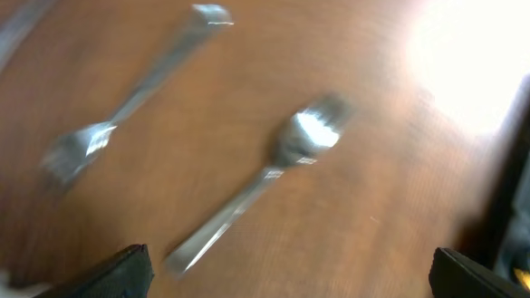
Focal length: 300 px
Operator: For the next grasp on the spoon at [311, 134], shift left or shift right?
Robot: right
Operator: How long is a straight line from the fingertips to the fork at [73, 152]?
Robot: roughly 8.4 inches
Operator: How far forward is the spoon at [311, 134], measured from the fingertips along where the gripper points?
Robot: roughly 5.2 inches
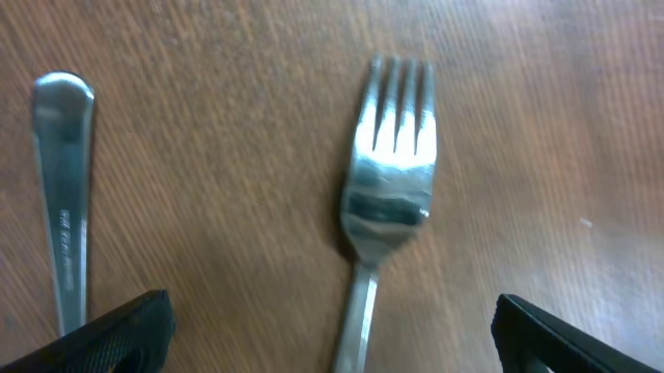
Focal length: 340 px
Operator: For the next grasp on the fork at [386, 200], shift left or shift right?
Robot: right
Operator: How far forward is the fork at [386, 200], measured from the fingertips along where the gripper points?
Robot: roughly 1.0 inches
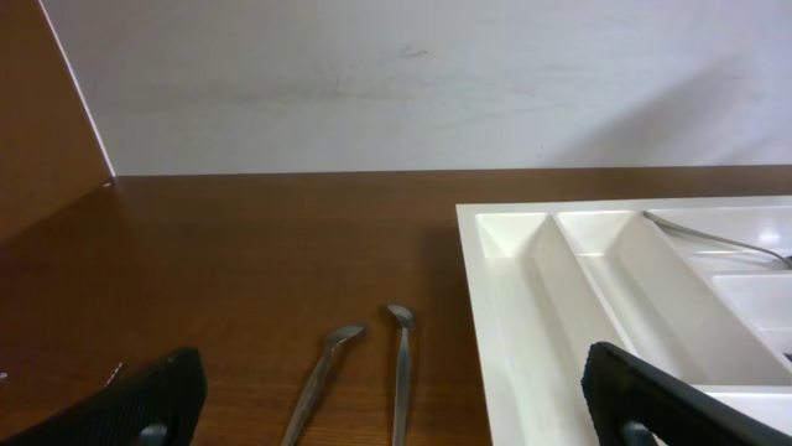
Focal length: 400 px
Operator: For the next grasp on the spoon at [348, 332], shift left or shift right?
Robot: left
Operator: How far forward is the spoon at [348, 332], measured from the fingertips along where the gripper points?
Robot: roughly 7.6 inches
